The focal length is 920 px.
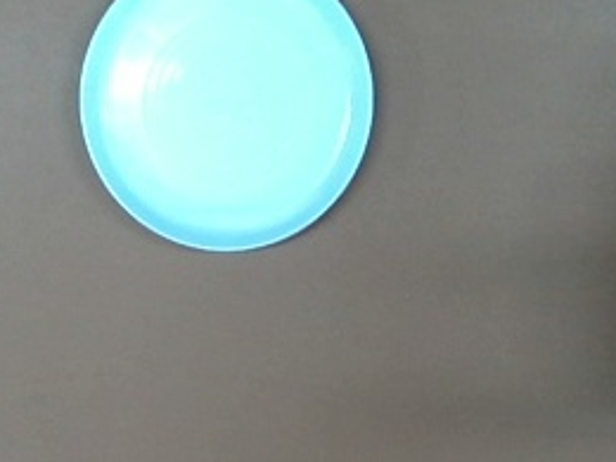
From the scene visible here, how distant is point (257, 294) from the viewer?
2.050ft

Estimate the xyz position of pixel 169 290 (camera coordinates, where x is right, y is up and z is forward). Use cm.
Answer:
(-9.5, -4.1, 62.2)

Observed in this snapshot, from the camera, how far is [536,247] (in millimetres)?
629

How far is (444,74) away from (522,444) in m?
0.257

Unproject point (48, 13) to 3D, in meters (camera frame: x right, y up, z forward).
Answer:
(-0.167, 0.138, 0.603)

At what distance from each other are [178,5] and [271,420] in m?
0.280

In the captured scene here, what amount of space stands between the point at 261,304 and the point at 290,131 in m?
0.116

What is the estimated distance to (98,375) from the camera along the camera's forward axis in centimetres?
62.6

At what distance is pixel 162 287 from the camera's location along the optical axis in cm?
62.2

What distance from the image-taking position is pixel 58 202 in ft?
2.014

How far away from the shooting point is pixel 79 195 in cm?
61.4

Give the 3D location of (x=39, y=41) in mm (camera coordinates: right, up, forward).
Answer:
(-174, 121, 605)

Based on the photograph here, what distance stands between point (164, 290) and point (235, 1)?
0.191 meters

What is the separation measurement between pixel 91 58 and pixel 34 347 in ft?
0.648

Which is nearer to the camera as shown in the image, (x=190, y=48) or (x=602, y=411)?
(x=190, y=48)

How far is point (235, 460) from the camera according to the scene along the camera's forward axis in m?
0.635

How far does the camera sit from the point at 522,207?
24.66 inches

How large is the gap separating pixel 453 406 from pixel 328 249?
0.140 metres

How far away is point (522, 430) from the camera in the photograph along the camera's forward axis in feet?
2.102
